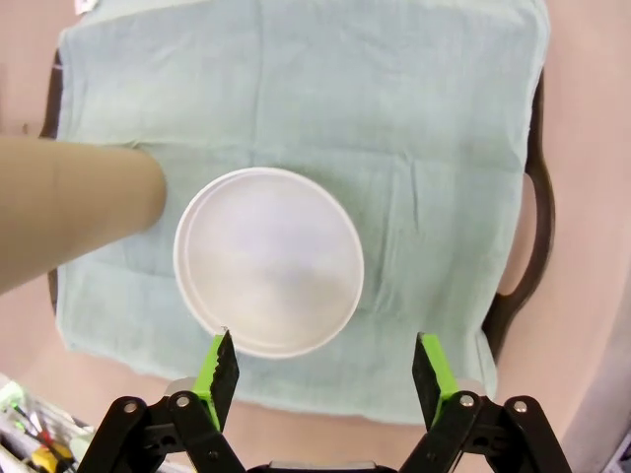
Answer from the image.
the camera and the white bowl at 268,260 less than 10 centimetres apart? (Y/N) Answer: N
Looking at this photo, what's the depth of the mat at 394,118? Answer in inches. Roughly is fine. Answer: Looks like 9 inches.
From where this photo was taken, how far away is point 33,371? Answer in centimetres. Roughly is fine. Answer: That's 35 centimetres.
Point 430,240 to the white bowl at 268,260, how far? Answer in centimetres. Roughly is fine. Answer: approx 11 centimetres
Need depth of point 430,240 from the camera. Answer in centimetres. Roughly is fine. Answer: About 23 centimetres.
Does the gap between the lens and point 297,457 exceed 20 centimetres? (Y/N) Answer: Y
